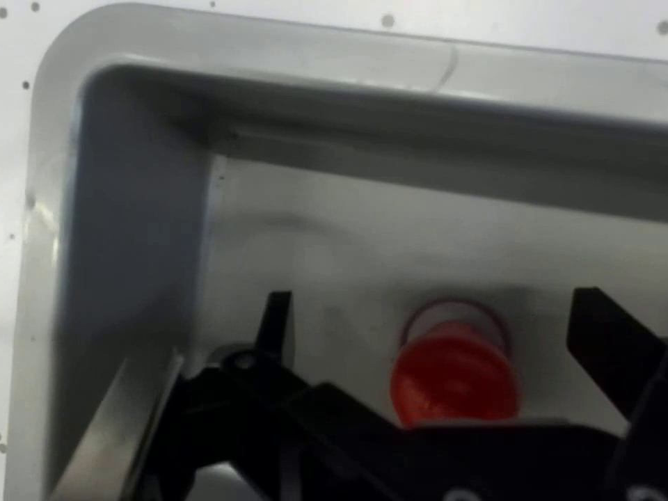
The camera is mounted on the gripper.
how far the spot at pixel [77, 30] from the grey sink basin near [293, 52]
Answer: That's roughly 0.059m.
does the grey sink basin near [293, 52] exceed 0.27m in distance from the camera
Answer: no
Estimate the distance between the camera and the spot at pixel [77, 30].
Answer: It's roughly 0.136m from the lens.
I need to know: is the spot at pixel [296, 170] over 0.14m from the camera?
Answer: yes
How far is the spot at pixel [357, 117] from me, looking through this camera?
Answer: 0.157m, roughly.
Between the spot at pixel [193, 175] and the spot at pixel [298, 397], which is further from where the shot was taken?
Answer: It would be the spot at pixel [193, 175].
